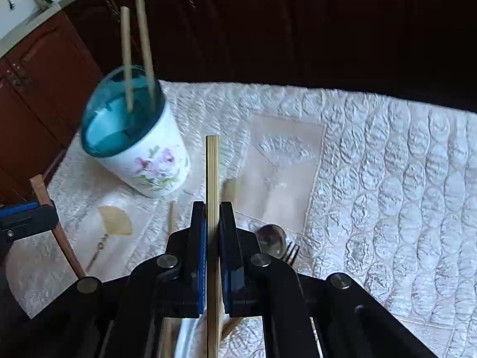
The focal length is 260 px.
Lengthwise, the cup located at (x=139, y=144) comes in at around 16.8 centimeters.
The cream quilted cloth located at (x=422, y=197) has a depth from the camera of 20.2 centimeters.
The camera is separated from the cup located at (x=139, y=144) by 26.2 centimeters.
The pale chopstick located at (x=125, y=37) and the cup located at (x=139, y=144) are 14.0 centimeters apart.
